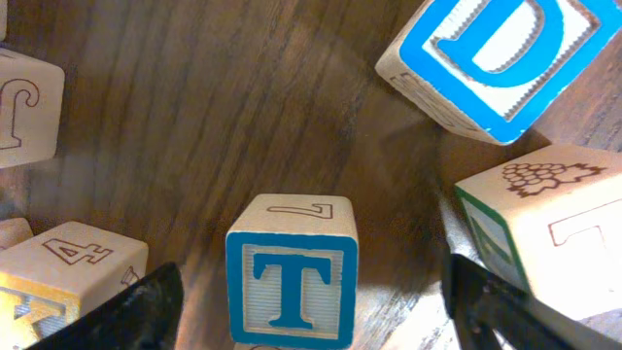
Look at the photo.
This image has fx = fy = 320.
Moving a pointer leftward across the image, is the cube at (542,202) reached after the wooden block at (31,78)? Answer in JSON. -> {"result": "no"}
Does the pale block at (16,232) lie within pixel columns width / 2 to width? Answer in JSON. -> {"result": "no"}
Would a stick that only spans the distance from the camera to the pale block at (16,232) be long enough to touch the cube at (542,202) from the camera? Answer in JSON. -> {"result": "yes"}
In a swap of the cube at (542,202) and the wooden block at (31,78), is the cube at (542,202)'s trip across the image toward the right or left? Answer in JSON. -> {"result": "left"}
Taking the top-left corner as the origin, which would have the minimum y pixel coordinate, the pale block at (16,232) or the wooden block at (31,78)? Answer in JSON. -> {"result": "the wooden block"}
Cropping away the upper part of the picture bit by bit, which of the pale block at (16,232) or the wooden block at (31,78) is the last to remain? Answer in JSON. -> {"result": "the pale block"}
